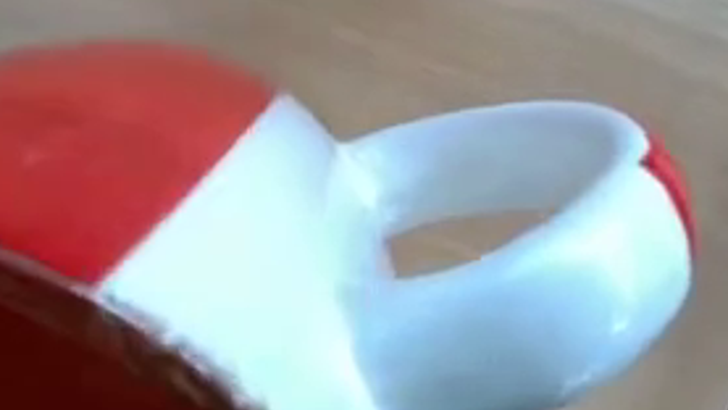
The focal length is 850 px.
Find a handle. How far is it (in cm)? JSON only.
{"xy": [492, 335], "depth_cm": 7.9}
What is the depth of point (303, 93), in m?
0.17
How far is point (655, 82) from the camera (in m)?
0.17
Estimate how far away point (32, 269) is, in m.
0.06
